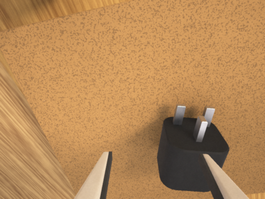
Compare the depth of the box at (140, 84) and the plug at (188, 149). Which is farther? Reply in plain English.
The box, by depth.
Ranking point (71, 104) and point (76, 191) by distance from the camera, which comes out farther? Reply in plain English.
That's point (76, 191).
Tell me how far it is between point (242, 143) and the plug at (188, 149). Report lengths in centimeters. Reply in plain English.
It comes to 8 centimeters.
